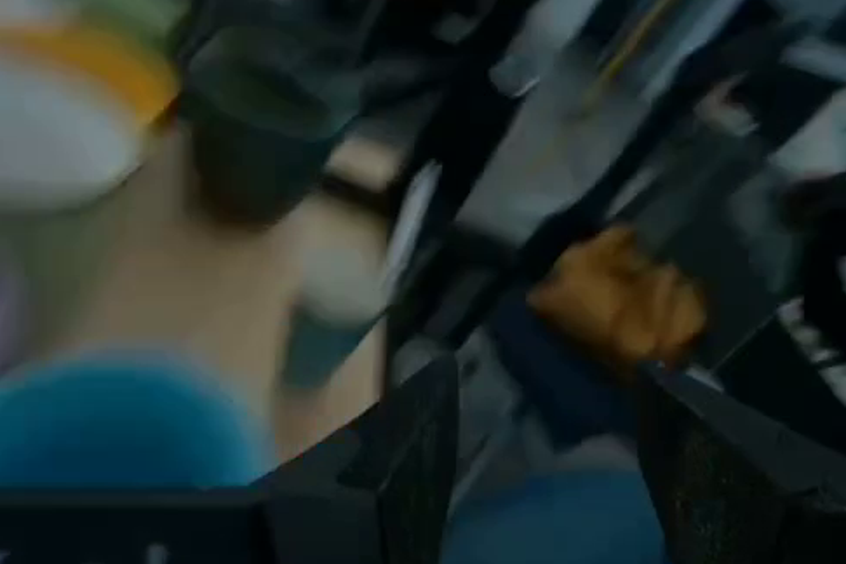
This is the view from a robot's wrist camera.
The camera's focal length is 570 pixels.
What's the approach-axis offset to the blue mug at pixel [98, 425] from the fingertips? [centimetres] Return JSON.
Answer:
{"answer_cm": 6.8}
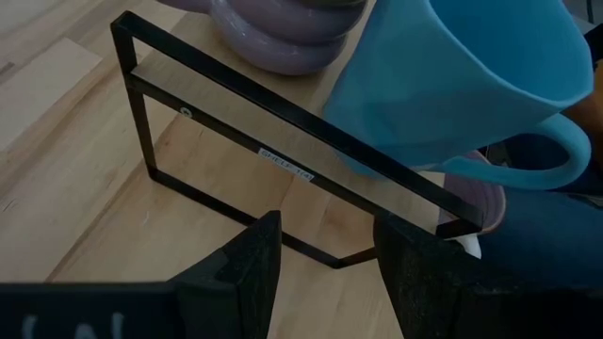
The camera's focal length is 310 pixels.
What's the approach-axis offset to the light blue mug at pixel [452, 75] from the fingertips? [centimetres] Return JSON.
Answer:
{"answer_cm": 1.1}
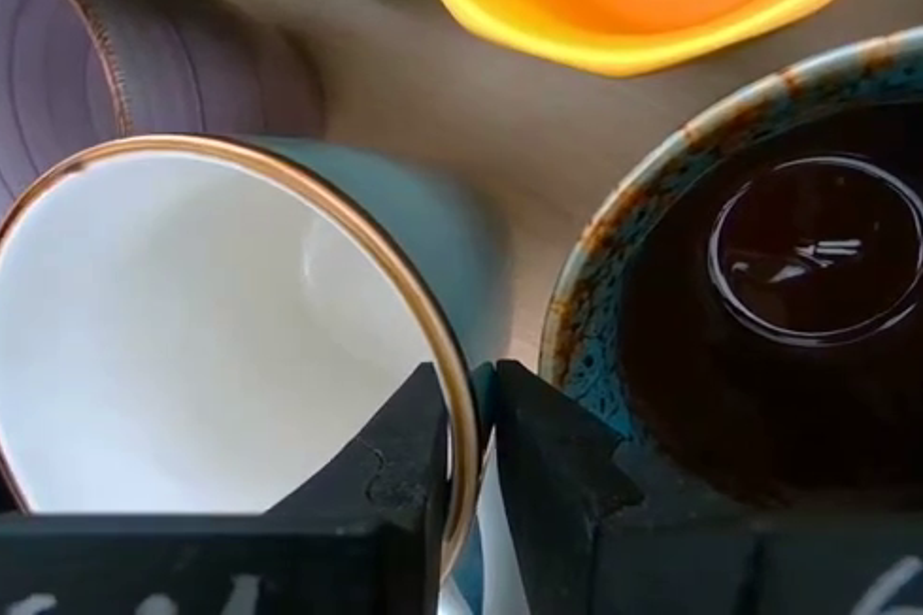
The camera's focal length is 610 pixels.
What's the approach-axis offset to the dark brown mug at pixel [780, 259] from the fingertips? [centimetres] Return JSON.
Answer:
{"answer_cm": 6.8}
